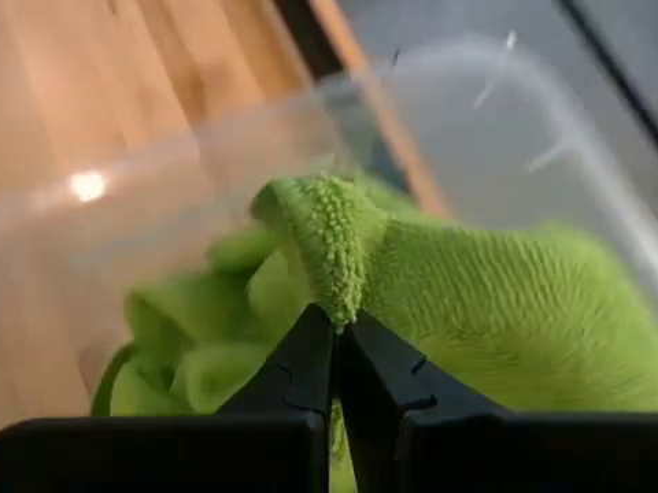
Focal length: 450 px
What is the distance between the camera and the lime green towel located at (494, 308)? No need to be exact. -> Around 12 cm.
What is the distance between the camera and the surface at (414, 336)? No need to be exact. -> Around 12 cm.
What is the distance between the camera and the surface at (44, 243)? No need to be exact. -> Around 26 cm.
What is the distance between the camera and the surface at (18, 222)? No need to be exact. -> Around 26 cm.
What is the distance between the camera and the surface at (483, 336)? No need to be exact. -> Around 12 cm.
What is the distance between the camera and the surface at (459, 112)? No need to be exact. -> Around 34 cm.
